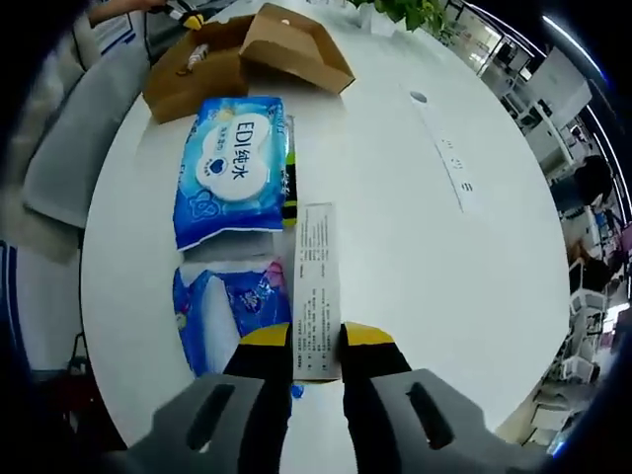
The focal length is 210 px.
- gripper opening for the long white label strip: 1.0 inches
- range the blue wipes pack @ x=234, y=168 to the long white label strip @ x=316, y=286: 5.2 inches
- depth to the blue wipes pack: 6.9 inches
